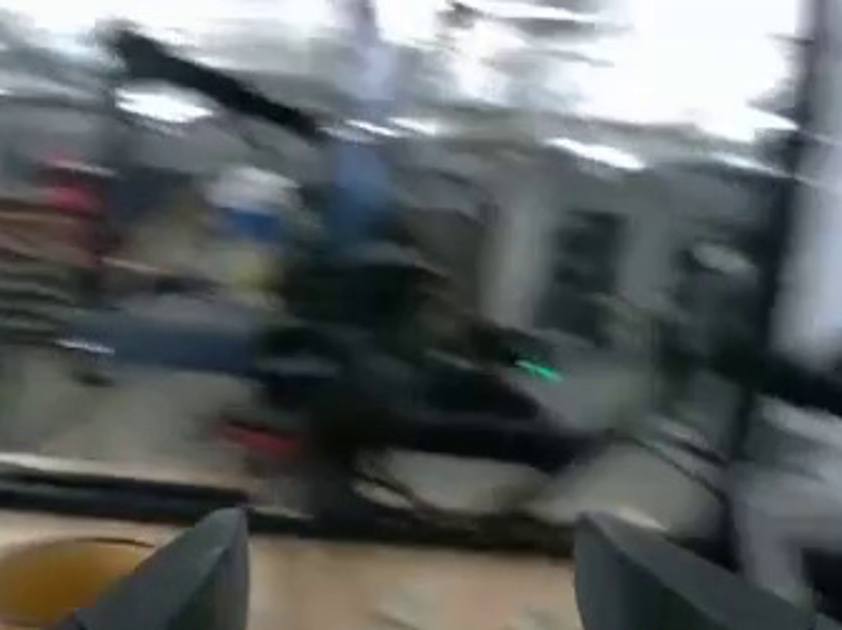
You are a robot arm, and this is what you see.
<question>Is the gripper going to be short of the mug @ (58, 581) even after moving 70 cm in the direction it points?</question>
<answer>No</answer>
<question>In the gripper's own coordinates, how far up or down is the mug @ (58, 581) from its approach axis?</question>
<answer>Shift 17.5 cm down.</answer>
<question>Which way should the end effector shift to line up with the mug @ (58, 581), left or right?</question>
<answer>I'd say left.</answer>
